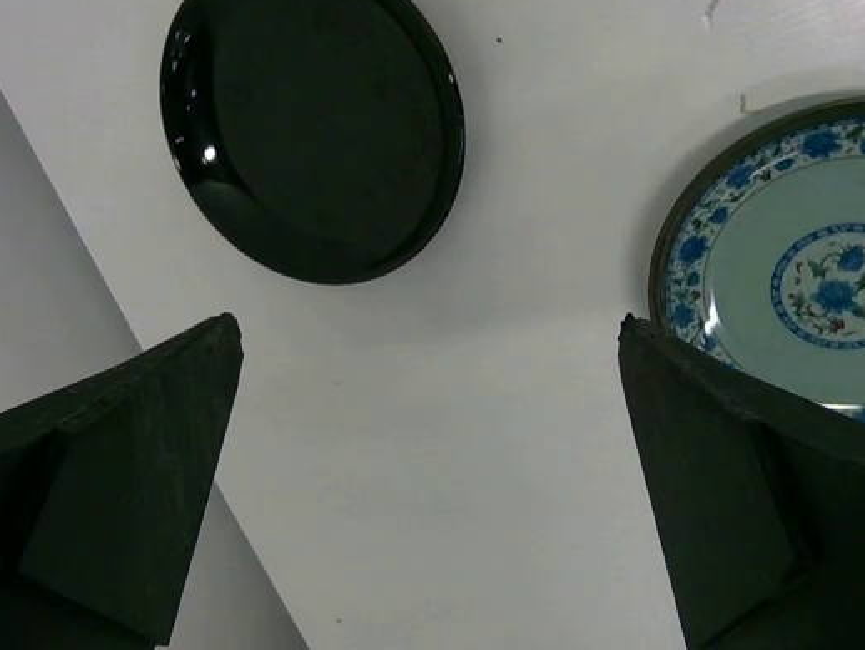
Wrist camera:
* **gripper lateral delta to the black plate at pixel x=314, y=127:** left 6 cm
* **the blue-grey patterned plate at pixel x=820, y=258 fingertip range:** 18 cm
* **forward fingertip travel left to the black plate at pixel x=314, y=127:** 15 cm
